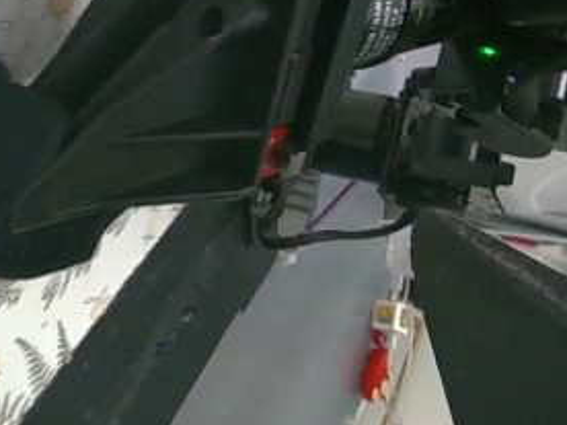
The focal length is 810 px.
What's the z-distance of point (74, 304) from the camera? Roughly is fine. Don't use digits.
Thirty-five centimetres.
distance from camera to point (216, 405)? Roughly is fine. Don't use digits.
Fifty-four centimetres.
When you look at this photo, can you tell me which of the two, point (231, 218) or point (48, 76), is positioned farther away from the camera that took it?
Point (231, 218).
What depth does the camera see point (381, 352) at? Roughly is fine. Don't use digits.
Ninety-seven centimetres.
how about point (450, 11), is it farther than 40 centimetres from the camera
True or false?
False.
